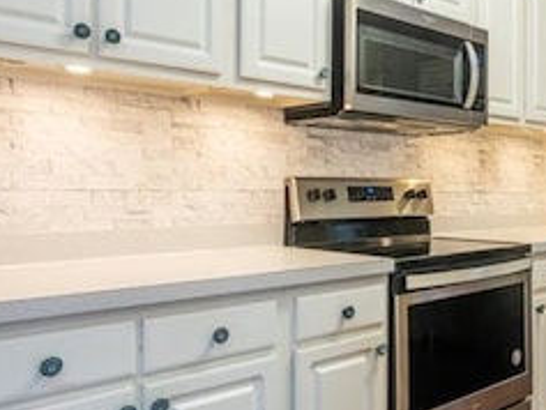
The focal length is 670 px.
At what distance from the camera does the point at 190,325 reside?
167 cm

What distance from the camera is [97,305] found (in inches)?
59.9

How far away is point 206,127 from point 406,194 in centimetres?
92

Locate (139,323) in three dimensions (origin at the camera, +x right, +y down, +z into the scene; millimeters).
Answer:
(-283, 273, 1601)

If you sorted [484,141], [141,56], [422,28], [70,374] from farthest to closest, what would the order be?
[484,141] → [422,28] → [141,56] → [70,374]

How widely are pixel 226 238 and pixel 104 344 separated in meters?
0.87

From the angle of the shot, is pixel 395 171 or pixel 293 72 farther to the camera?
pixel 395 171

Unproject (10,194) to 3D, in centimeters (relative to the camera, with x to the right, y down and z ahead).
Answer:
(-68, -2, 203)

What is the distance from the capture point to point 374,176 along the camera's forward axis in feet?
9.18

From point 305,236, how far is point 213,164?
0.42 meters

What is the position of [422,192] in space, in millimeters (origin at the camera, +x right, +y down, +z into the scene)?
(666, -55, 2877)

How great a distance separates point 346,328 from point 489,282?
2.15 feet

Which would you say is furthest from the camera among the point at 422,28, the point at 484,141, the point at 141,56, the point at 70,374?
the point at 484,141

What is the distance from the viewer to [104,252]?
214 cm

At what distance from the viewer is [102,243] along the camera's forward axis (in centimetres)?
215

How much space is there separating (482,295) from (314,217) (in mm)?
691

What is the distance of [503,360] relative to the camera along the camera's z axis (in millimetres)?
2367

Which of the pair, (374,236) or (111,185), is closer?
(111,185)

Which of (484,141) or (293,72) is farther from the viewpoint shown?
(484,141)

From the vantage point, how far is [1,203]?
202 centimetres

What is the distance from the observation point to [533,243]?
2.55 metres

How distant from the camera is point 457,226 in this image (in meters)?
3.14

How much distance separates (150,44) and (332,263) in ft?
2.53
